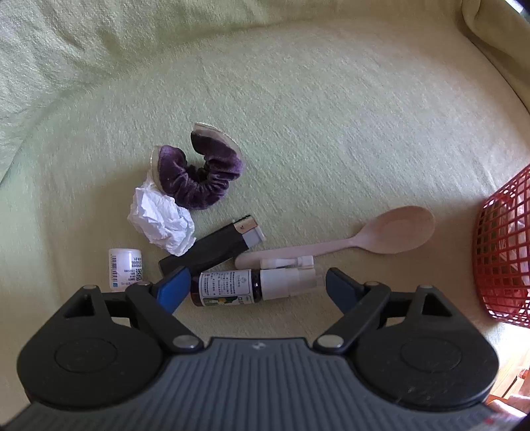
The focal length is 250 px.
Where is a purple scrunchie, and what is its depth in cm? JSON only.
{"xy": [194, 187], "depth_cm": 16.4}
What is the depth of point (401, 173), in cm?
18.7
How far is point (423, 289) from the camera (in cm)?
8.1
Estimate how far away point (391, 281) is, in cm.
16.4
